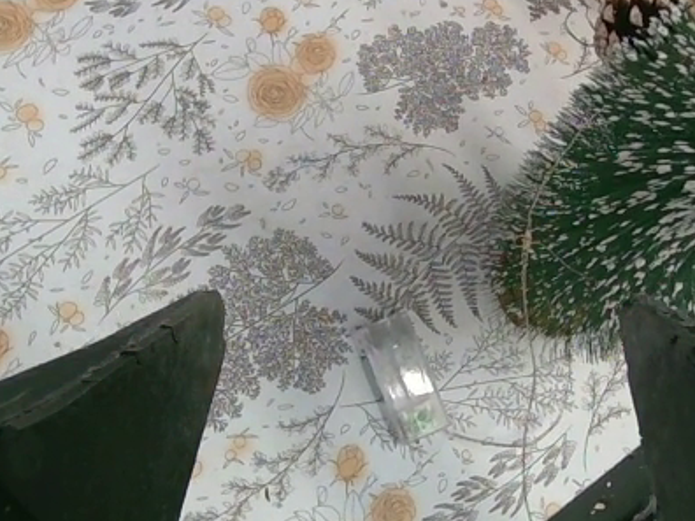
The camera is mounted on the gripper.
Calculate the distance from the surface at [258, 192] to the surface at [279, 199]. Straight line: 0.014 metres.
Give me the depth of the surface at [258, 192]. Looks like 0.459 metres.
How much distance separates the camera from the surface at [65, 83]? Close to 0.462 metres.
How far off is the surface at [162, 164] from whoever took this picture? I'd say 0.457 metres.
